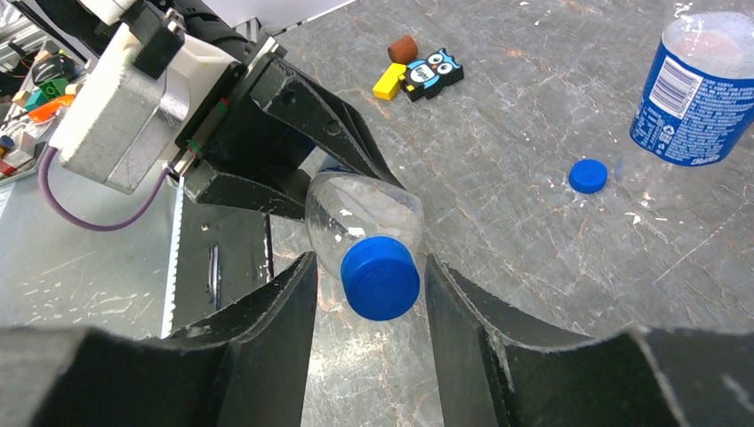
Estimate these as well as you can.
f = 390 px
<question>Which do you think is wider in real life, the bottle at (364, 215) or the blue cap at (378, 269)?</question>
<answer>the bottle</answer>
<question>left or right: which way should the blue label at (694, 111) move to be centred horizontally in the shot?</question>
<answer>left</answer>
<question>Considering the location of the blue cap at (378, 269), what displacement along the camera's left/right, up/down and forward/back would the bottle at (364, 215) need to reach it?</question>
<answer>right 0.6 cm / down 1.9 cm / back 4.0 cm</answer>
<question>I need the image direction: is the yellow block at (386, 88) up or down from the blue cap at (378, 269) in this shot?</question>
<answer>up</answer>
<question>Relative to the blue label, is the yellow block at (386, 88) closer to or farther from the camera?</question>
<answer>farther</answer>
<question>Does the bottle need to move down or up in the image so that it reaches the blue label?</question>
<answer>up</answer>
